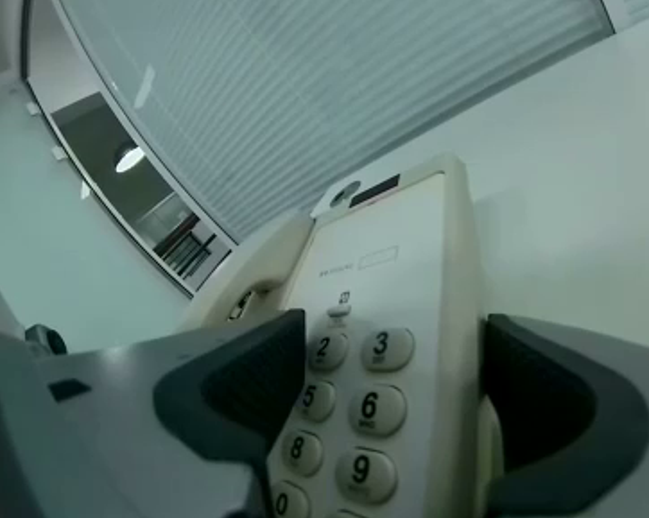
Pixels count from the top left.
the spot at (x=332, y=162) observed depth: 53.7 cm.
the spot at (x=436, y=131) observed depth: 34.8 cm.
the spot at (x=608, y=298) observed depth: 9.2 cm.
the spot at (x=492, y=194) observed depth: 19.7 cm.
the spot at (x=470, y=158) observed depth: 24.7 cm.
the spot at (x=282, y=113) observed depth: 49.8 cm.
